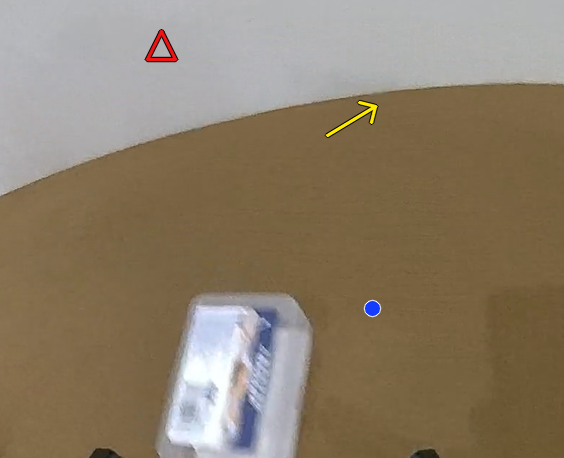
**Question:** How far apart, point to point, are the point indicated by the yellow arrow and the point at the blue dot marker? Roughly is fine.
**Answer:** Approx. 180mm

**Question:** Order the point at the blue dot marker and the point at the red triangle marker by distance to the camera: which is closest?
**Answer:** The point at the blue dot marker

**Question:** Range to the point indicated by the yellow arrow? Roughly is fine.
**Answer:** Approx. 350mm

